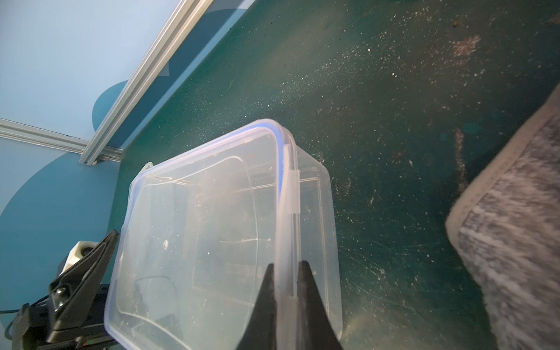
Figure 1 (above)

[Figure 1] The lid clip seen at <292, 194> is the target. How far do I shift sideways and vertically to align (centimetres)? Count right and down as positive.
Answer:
+0.5, -3.1
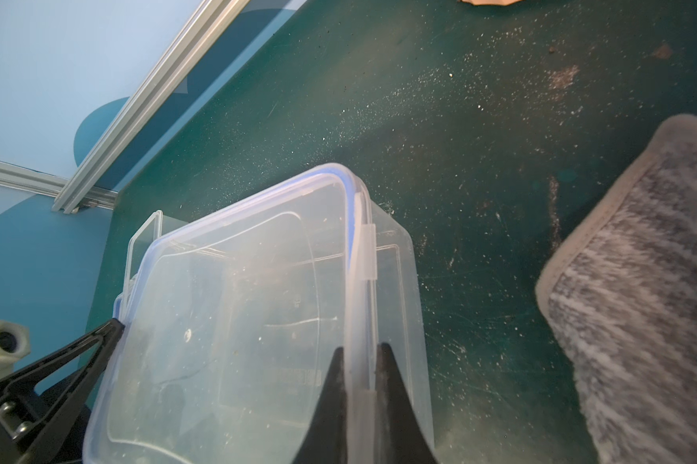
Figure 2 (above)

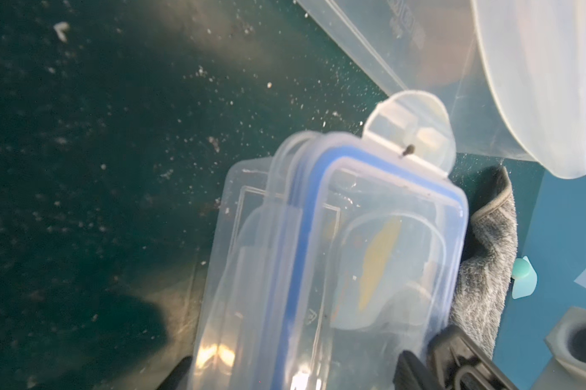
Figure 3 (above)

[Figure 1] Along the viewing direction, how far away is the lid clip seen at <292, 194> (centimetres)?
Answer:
10.0
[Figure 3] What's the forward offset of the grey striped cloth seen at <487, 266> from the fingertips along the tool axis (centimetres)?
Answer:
14.8
